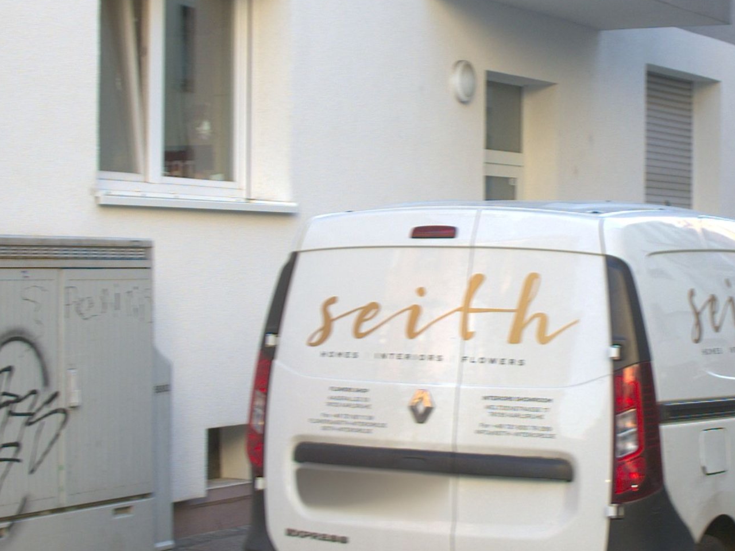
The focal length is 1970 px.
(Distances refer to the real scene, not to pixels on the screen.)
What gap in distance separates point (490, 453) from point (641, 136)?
909cm

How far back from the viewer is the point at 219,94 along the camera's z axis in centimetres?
1147

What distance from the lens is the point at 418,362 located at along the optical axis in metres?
6.85

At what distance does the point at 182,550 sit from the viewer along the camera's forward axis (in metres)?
9.51

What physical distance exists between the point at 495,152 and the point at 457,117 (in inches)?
20.9

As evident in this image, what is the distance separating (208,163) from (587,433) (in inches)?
281

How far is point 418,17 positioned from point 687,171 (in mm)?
5293

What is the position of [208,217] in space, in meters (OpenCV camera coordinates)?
(-0.84, -0.30, 10.35)

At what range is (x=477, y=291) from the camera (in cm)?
678

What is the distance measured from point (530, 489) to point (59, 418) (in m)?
2.72

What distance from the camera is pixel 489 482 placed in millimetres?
6581

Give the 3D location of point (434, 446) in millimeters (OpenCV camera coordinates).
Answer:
(230, 586, 6767)

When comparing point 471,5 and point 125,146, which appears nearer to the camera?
point 125,146

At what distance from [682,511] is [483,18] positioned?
6986 mm

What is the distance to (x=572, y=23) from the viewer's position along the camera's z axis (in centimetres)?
1419

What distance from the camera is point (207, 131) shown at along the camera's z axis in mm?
11429

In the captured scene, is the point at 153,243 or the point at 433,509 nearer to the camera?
the point at 433,509

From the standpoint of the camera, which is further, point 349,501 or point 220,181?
point 220,181

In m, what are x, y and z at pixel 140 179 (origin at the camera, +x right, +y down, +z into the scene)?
(-1.19, -0.50, 10.34)

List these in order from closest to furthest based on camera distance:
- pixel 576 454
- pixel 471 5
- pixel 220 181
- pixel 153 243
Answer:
pixel 576 454, pixel 153 243, pixel 220 181, pixel 471 5

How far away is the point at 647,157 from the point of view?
15.5 m

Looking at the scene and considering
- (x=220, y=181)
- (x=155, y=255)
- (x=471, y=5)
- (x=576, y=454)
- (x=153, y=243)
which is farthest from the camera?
(x=471, y=5)

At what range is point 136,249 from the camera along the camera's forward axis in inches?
356
